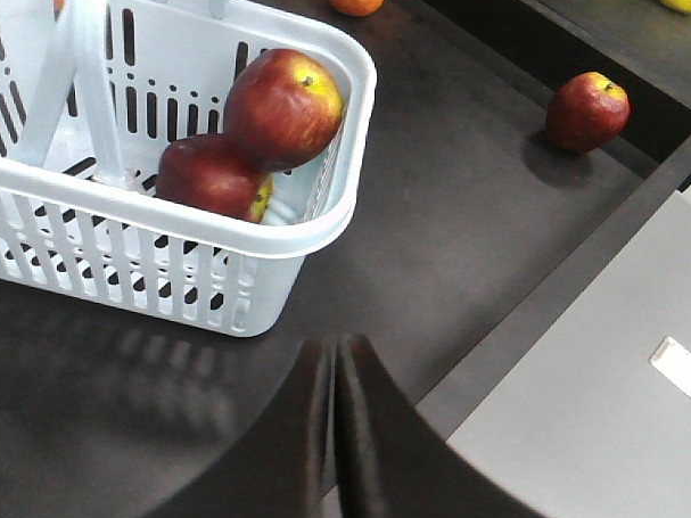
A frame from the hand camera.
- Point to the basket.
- [326, 229]
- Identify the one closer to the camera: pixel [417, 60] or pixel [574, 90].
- Pixel [574, 90]
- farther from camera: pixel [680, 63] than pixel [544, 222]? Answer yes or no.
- Yes
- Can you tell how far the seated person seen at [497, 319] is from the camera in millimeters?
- I can't find the seated person in this picture.
